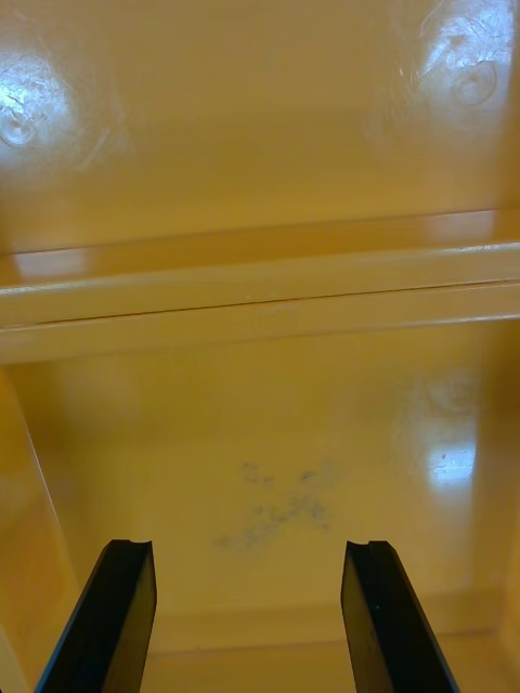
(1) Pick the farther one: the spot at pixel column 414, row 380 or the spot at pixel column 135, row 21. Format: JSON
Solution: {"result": "spot at pixel column 414, row 380"}
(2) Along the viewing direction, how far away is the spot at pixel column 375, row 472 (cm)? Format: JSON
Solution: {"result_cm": 26.2}
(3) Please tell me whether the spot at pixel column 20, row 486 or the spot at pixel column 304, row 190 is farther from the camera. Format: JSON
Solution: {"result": "spot at pixel column 20, row 486"}
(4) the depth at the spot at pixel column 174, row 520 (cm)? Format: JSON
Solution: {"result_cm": 27.3}
